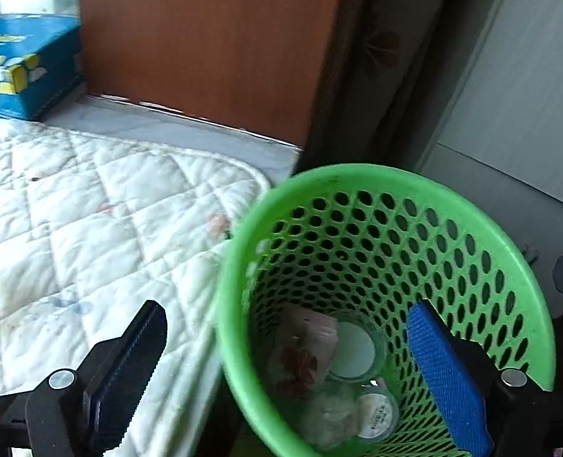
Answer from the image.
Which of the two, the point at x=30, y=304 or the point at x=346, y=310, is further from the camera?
I'd go with the point at x=346, y=310.
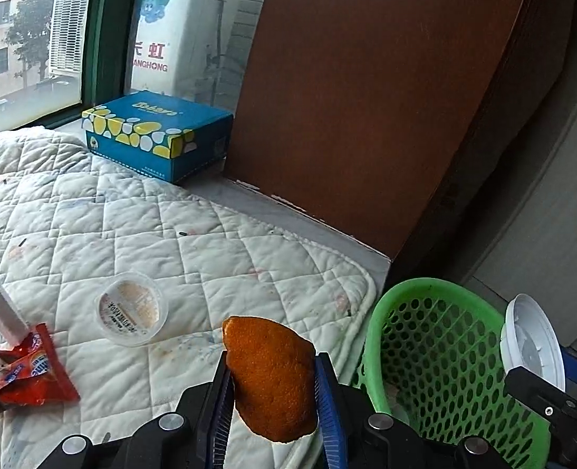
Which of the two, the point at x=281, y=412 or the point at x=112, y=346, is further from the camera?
I'd go with the point at x=112, y=346.
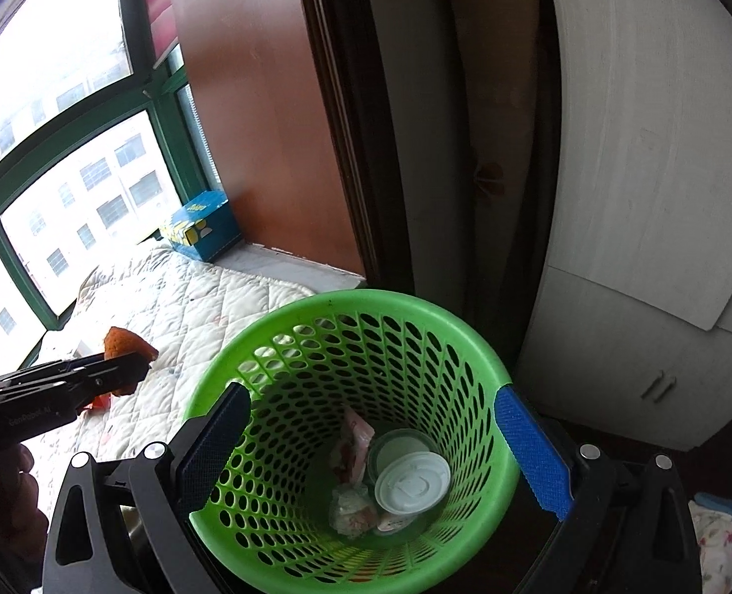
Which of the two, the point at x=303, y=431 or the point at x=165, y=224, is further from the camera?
I'd go with the point at x=165, y=224.
